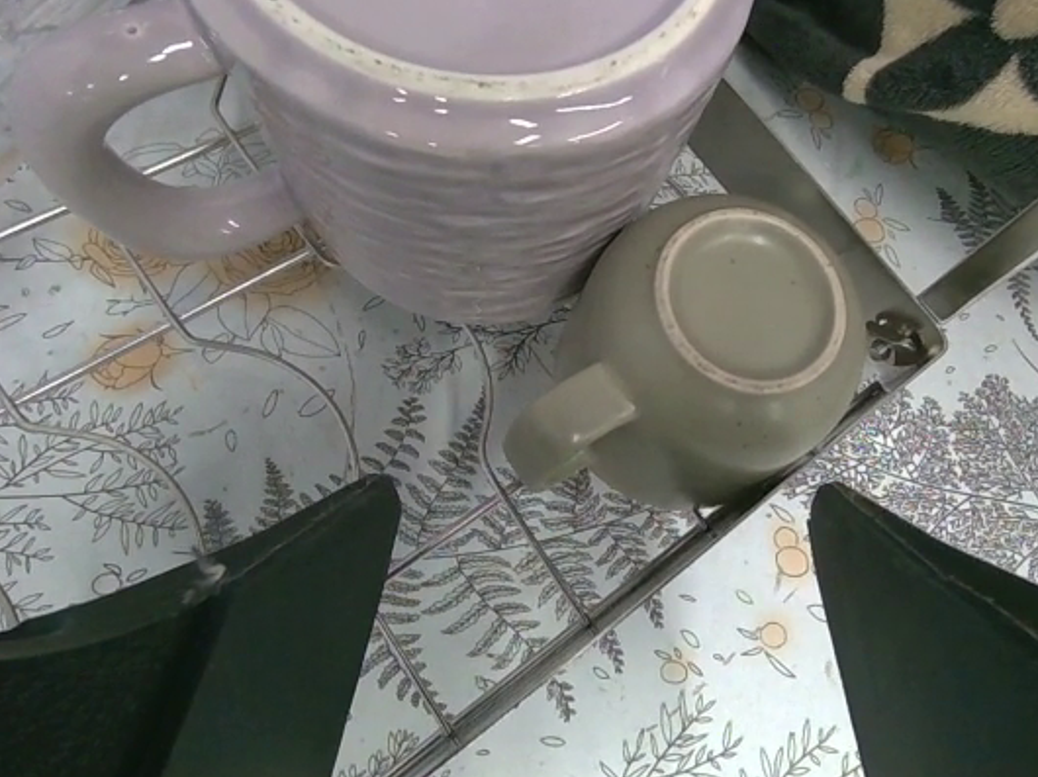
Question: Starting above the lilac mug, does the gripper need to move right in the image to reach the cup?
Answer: yes

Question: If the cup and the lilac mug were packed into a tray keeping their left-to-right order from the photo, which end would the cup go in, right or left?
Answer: right

